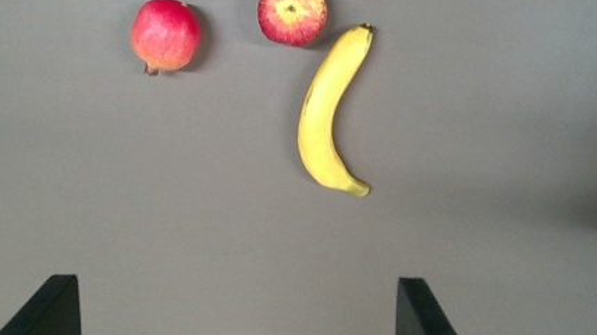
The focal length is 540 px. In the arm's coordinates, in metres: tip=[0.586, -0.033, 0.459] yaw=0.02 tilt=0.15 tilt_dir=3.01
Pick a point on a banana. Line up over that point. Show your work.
Banana: at (340, 67)
Going straight down, the gripper lands at: (322, 132)
Gap right in the picture ~ 0.020 m
Gap up in the picture ~ 0.071 m
Picture right, in the arm's axes = (cos(yaw), sin(yaw)) = (cos(0.02), sin(0.02)) = (1.000, 0.020)
Picture up, in the arm's axes = (-sin(yaw), cos(yaw)) = (-0.020, 1.000)
Move = gap right * picture right + gap up * picture up = 0.020 * (1.000, 0.020) + 0.071 * (-0.020, 1.000) = (0.019, 0.071) m
Target = tip + move = (0.586, -0.033) + (0.019, 0.071) = (0.605, 0.038) m
Distance to move = sqrt(0.019**2 + 0.071**2) = 0.073 m
Lined up before the move (within 0.02 m)? 0.073 >= 0.02, so no
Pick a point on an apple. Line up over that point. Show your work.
Apple: at (292, 11)
Going straight down, the gripper lands at: (322, 132)
Gap right in the picture ~ -0.026 m
Gap up in the picture ~ 0.129 m
Picture right, in the arm's axes = (cos(yaw), sin(yaw)) = (cos(0.02), sin(0.02)) = (1.000, 0.020)
Picture up, in the arm's axes = (-sin(yaw), cos(yaw)) = (-0.020, 1.000)
Move = gap right * picture right + gap up * picture up = -0.026 * (1.000, 0.020) + 0.129 * (-0.020, 1.000) = (-0.029, 0.128) m
Target = tip + move = (0.586, -0.033) + (-0.029, 0.128) = (0.557, 0.095) m
Distance to move = sqrt((-0.029)**2 + 0.128**2) = 0.131 m
Lined up before the move (within 0.02 m)? 0.131 >= 0.02, so no
